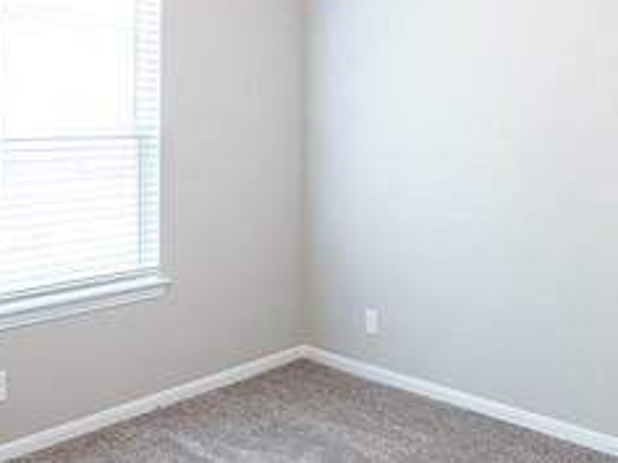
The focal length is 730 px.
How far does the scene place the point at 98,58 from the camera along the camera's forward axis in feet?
11.0

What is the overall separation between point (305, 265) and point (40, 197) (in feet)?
5.14

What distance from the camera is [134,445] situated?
3356mm

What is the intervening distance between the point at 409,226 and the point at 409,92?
678 mm

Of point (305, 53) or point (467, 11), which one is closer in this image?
point (467, 11)

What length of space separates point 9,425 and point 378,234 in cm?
184

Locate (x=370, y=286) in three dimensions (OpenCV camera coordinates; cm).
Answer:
(34, 27, 397)

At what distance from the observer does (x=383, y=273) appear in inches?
153

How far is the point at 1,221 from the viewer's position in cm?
318

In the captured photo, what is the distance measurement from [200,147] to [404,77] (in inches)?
43.2

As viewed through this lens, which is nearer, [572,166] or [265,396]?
[572,166]

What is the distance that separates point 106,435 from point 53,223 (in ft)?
3.11

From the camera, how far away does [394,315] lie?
386 cm

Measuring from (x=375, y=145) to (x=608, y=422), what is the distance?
1.70 metres

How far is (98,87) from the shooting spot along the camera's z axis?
3.37 metres

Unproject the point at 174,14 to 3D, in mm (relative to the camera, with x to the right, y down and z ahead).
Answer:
(-648, -1070, 3537)

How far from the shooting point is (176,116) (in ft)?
12.0

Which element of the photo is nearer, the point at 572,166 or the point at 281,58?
the point at 572,166

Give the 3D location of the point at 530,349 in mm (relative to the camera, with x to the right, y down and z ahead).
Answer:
(1004, 514, 3306)

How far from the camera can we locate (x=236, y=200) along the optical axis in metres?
3.98

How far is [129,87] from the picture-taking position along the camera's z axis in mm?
3480
